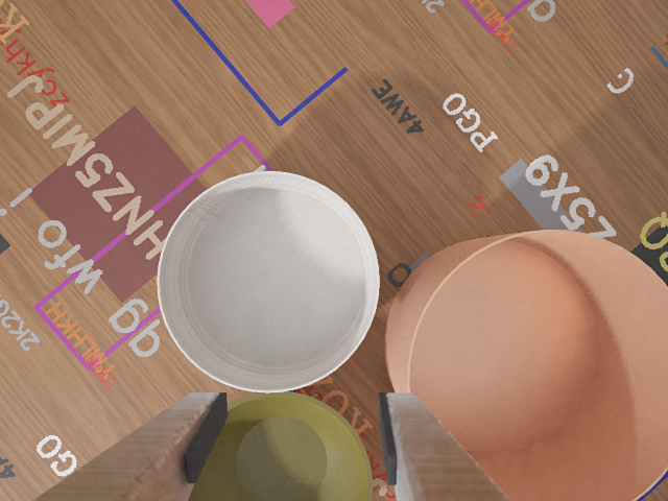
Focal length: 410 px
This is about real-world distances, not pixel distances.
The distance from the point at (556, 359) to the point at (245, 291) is 203 mm.
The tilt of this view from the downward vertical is 2 deg.
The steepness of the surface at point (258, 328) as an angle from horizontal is 0 deg.
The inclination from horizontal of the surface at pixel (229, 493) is 45 deg.
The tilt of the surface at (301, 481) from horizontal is 0 deg.
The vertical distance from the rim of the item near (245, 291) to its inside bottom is 41 mm.
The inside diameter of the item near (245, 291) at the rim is 115 mm.
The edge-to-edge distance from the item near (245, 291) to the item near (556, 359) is 16 mm.
